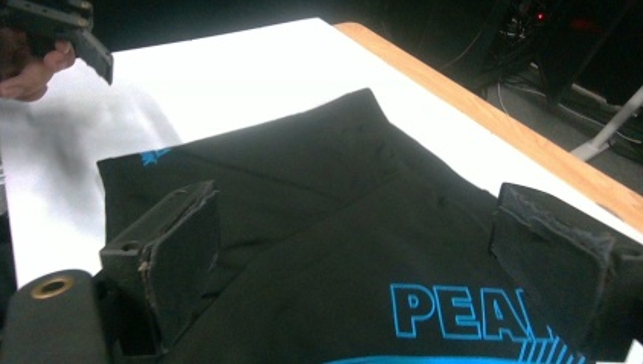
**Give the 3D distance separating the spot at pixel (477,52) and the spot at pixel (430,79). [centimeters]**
121 centimeters

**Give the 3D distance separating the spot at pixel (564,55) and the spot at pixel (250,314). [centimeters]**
204 centimeters

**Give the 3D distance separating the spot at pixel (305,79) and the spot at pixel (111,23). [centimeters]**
30 centimeters

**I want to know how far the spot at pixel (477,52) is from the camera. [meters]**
1.54 meters

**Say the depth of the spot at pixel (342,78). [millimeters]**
491 millimeters

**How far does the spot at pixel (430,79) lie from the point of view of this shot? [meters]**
0.55 meters

